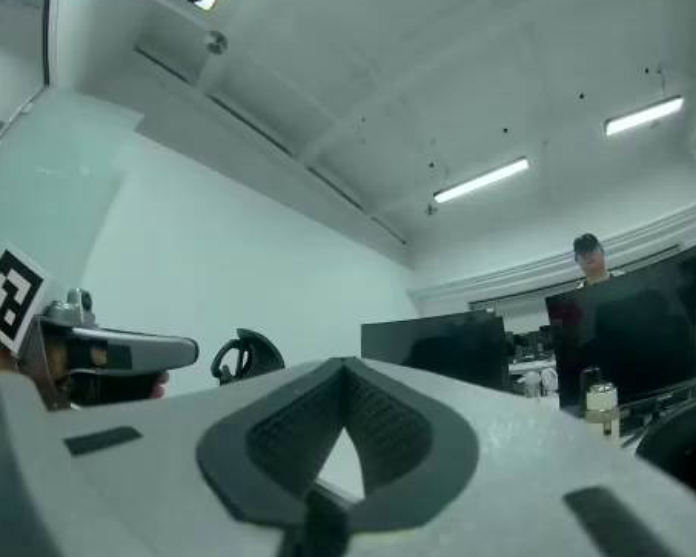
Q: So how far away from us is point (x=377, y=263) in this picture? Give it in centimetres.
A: The depth is 357.7 cm.
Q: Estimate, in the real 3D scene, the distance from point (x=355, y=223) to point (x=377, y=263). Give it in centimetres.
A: My estimate is 71.9 cm.
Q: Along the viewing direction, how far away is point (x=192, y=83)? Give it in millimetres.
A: Approximately 1751 mm.
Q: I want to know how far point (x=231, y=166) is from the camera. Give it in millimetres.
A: About 2148 mm.
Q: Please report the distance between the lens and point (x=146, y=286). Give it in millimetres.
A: Maybe 1398 mm.
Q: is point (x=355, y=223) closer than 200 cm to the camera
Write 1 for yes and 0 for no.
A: 0
